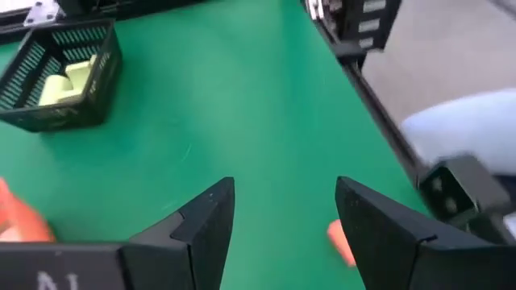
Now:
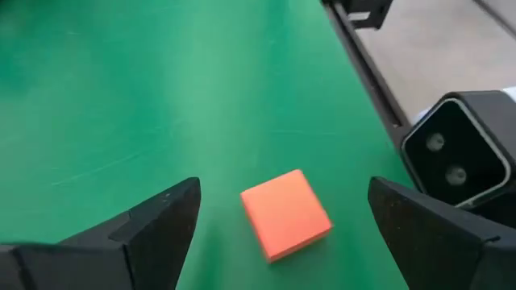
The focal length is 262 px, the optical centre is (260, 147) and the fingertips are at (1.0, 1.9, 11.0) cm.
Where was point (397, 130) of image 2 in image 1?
[411, 170]
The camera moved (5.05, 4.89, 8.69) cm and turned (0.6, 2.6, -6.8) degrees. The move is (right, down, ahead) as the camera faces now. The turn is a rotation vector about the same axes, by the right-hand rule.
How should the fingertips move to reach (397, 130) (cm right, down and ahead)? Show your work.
Same point in image 1: (411, 170)
Lens distortion: small
Corrected for the turn = (411, 170) rotated by (-0.6, -2.6, 6.8) degrees = (392, 189)
Disparity in y = 189 − 130 = 59 px
Pixels from centre = 189 − 147 = 42 px
Depth = (focal length × move down − pixels from centre × move ahead) / disparity = (262 × 4.89 − 42 × 8.69) / 59 = (1281.18 − 364.98) / 59 = 916.2 / 59 = 15.5 cm
Right of the camera = (x − centre x) × depth / focal length = (397 − 260) × 15.5 / 262 = 8.1 cm
Down from the camera = (y − centre y) × depth / focal length = (130 − 147) × 15.5 / 262 = -1.0 cm
Offset = (right, down, depth) − fingertips = (8.1, -1.0, 15.5) − (1.0, 1.9, 11.0) = (7.1, -2.9, 4.5) cm
Would closing now pinch that exact spot? no
